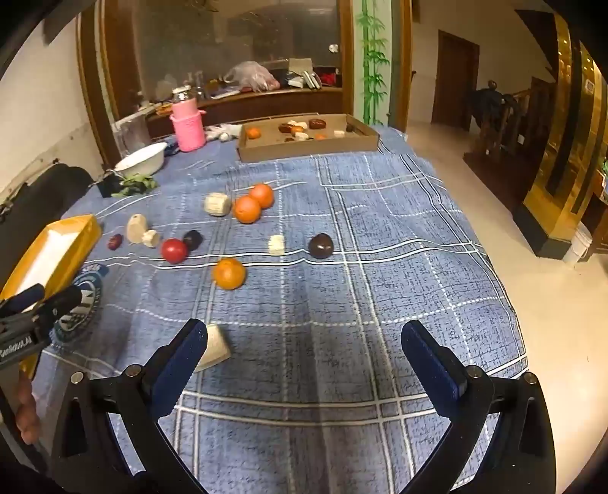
How much farther point (464, 90) is than point (374, 383) from the camera: 2439mm.
Point (385, 274) and point (326, 296) are 65mm apart.
From where the picture was taken, point (211, 275) is about 237mm away.
Of point (224, 212) and point (150, 159), the camera is farther from point (150, 159).
